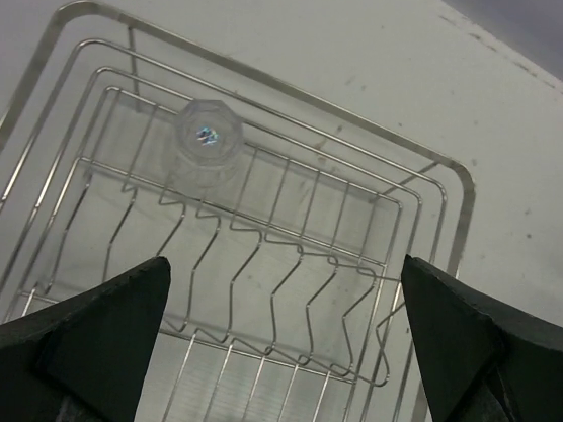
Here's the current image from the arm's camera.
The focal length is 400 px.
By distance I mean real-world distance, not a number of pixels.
Measure the straight-line distance from the point at <318, 19> to the point at <269, 165>. Reply in plain English.
It comes to 16.6 cm.
What is the distance between the camera and the point at <42, 96>? Reply in plain English.
I'd say 33.9 cm.
The point at <156, 276> is less than 30 cm from camera, true? Answer yes or no.
yes
